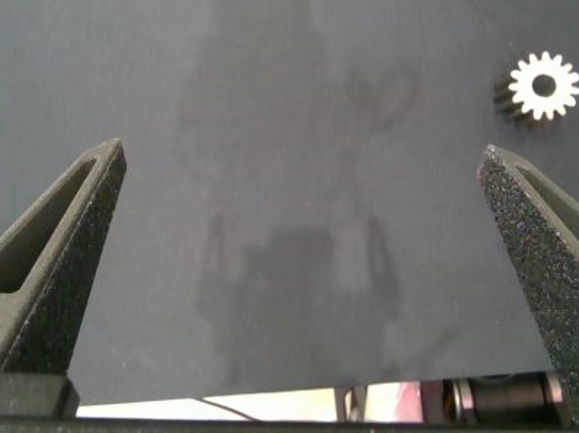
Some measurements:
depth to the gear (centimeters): 30
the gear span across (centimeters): 4
